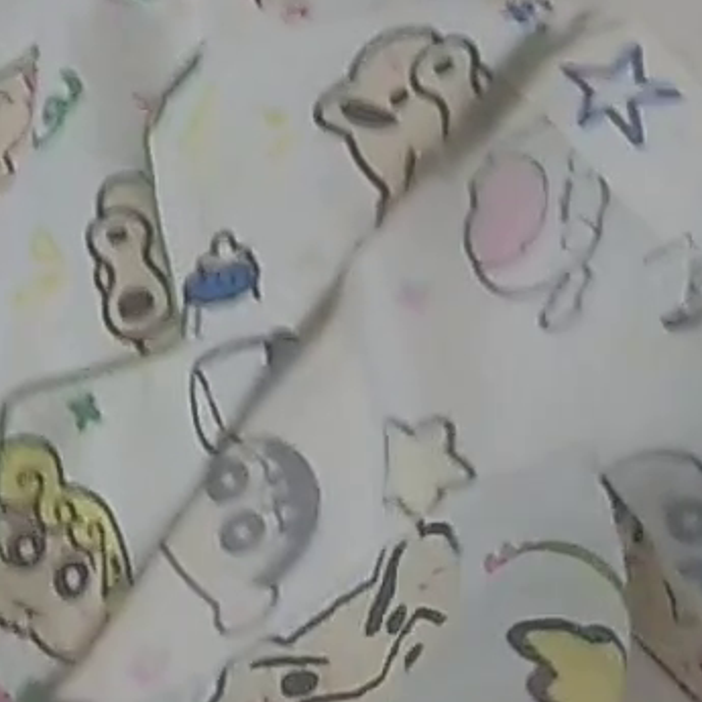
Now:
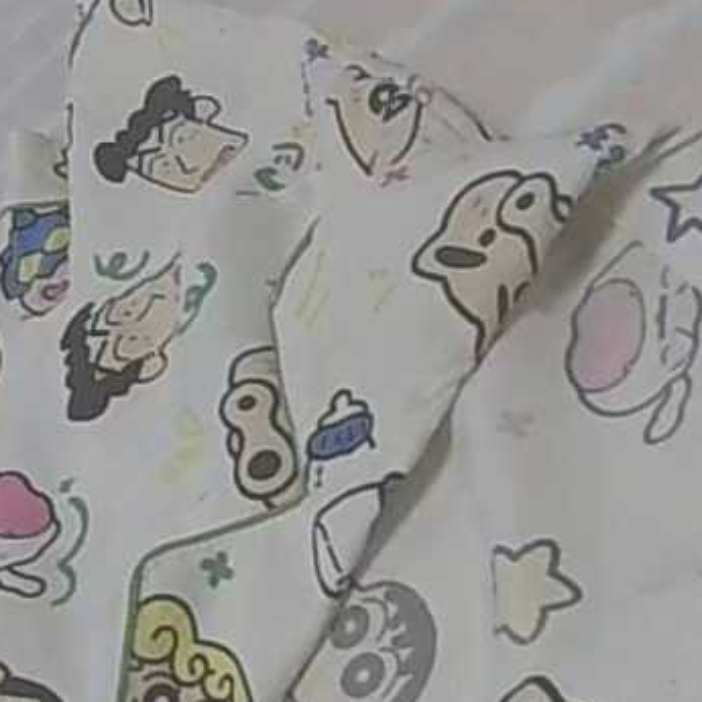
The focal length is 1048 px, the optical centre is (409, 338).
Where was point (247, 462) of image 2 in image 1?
[116, 299]
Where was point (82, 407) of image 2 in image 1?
out of view
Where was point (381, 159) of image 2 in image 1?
out of view
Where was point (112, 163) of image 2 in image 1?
out of view
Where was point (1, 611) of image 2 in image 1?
out of view
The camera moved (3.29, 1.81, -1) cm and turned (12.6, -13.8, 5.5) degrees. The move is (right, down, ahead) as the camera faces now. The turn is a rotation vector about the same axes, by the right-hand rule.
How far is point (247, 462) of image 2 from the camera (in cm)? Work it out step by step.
In image 1: (116, 299)
Lens distortion: small
Without the rotation = (116, 299) rotated by (-12.6, 13.8, -5.5) degrees = (382, 546)
Disparity in x = 382 - 247 = 135 px
Pixels from centre = 382 - 409 = -27 px
Depth = (focal length * move right - pixels from centre * move ahead) / disparity = (1048 * 3.29 - (-27) * (-1)) / 135 = (3447.92 - 27) / 135 = 3420.92 / 135 = 25.3 cm
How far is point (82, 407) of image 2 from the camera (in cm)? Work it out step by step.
In image 1: out of view, so can't triangulate
Estimated depth: about 32.0 cm
